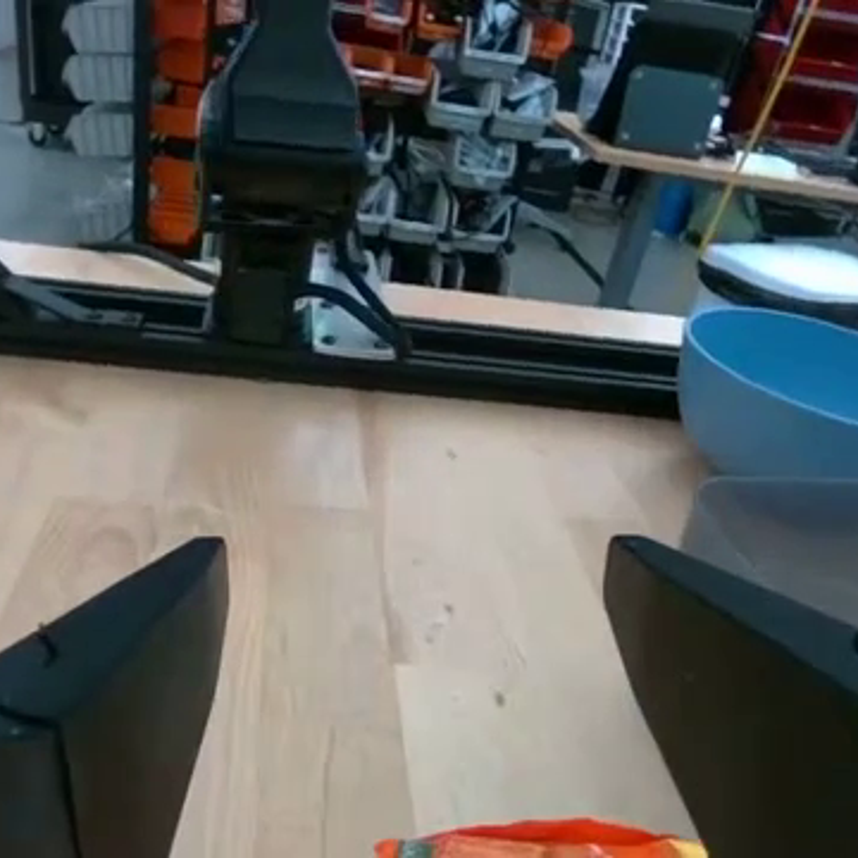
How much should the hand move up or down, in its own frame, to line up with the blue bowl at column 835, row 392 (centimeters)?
Down: 8 centimetres

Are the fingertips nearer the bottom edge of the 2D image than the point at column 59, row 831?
No

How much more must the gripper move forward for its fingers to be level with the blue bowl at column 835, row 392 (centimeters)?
32 centimetres

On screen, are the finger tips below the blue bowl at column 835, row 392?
Yes

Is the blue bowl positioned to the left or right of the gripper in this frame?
Right

